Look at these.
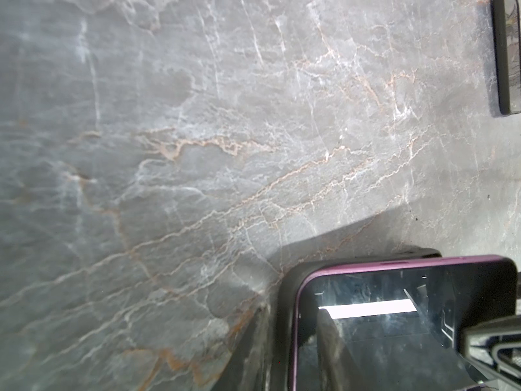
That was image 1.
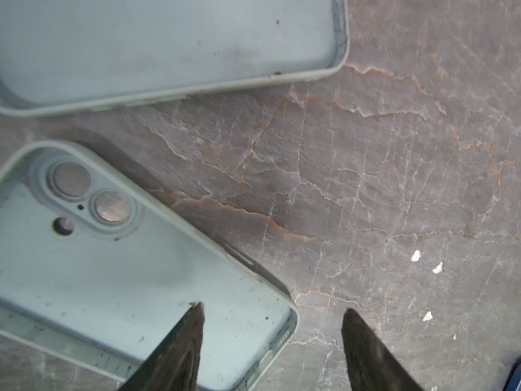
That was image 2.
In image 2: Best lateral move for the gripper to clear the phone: right.
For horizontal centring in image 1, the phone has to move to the left.
